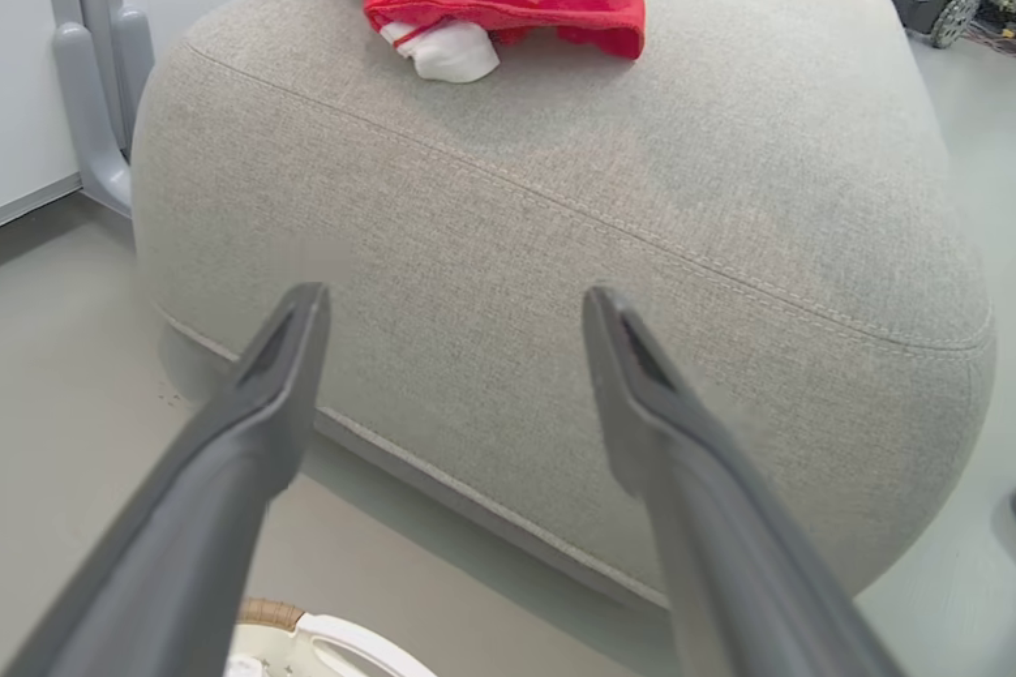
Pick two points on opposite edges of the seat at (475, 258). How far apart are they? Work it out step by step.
Physical span ≈ 56.0 cm
Edges: (142, 274), (966, 236)
Apparent span = √((966 − 142)² + (274 − 236)²) = 825 px
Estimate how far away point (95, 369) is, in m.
0.617
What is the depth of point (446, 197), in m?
0.360
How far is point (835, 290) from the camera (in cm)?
31.3
